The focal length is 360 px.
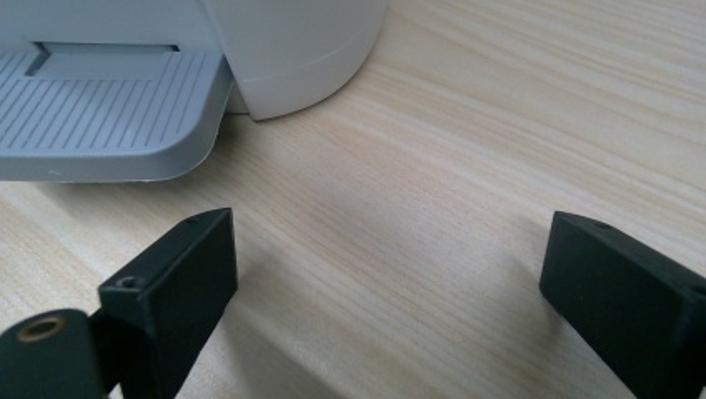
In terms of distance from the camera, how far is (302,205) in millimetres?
112

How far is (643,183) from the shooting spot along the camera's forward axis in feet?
0.382

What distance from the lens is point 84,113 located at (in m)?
0.091

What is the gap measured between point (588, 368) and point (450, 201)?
5.6 centimetres

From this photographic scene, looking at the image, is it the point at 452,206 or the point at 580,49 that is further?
the point at 580,49

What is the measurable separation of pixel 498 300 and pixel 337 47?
0.296ft

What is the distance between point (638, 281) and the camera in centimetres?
6.3

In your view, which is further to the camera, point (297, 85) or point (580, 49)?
point (580, 49)

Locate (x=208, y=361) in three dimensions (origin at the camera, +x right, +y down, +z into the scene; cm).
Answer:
(-3.6, 4.1, 9.1)

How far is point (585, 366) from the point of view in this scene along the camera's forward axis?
0.091m

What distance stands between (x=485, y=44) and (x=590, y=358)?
0.119m

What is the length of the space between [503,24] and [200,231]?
150 millimetres

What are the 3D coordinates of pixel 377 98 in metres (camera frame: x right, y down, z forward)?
(0.009, -0.037, 0.133)

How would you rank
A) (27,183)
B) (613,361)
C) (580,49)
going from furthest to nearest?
(580,49) → (27,183) → (613,361)

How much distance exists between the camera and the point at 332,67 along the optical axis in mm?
120

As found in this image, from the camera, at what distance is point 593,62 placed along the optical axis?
14.3 centimetres

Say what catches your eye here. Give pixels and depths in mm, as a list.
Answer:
- pedal [102,117]: 90 mm

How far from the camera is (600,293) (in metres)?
0.071
